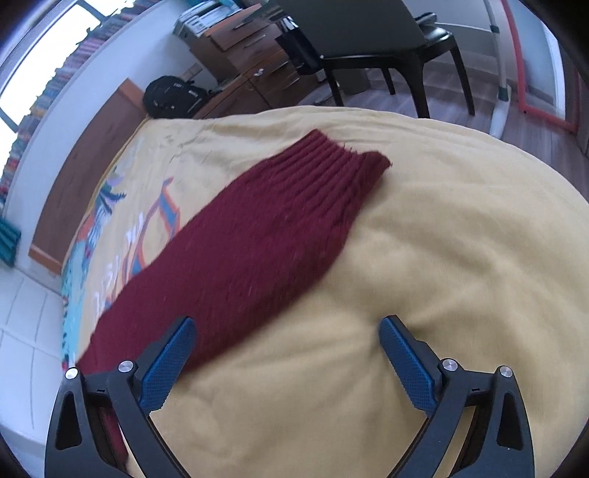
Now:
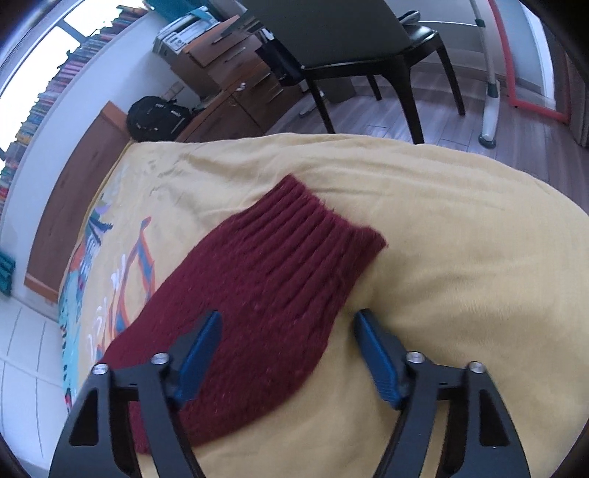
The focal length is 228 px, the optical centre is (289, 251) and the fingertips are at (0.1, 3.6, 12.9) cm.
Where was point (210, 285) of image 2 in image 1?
[242, 209]
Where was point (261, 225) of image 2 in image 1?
[291, 163]
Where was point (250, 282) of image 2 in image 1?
[281, 201]
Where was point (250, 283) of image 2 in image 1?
[281, 202]
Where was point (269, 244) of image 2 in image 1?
[298, 174]
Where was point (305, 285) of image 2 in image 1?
[328, 195]
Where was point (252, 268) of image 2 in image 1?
[283, 192]
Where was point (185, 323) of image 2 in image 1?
[216, 241]
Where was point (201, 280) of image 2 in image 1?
[233, 207]
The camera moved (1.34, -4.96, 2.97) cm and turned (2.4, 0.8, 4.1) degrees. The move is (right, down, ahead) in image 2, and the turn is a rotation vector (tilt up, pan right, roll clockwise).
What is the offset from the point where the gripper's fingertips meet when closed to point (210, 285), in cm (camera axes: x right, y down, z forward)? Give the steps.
In image 1: (242, 209)
Lens distortion: small
Without the rotation = (242, 209) rotated by (-2.4, -0.8, -4.1) degrees = (236, 222)
Shift in y = 222 - 285 = -63 px
Pixels from centre = 222 - 251 = -29 px
Depth = (focal length * move down - pixels from centre * move ahead) / shift = (228 * (-4.96) - (-29) * 2.97) / (-63) = (-1130.88 - (-86.13)) / (-63) = -1044.75 / (-63) = 16.6 cm
Right of the camera: about -6.0 cm
Down from the camera: about 2.6 cm
From the fingertips = (right, down, depth) - fingertips = (-6.0, 2.6, 16.6) - (0.1, 3.6, 12.9) = (-6.1, -1.0, 3.7) cm
Between the fingers? no
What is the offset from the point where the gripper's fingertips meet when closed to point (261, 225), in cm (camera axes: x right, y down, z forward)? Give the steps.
In image 1: (291, 163)
Lens distortion: too large to triangulate
Depth: about 15.8 cm
Right of the camera = (x - centre x) * depth / focal length = (261 - 289) * 15.8 / 228 = -1.9 cm
Down from the camera = (y - centre y) * depth / focal length = (225 - 251) * 15.8 / 228 = -1.8 cm
From the fingertips = (right, down, depth) - fingertips = (-1.9, -1.8, 15.8) - (0.1, 3.6, 12.9) = (-2.0, -5.4, 2.9) cm
Between the fingers? no
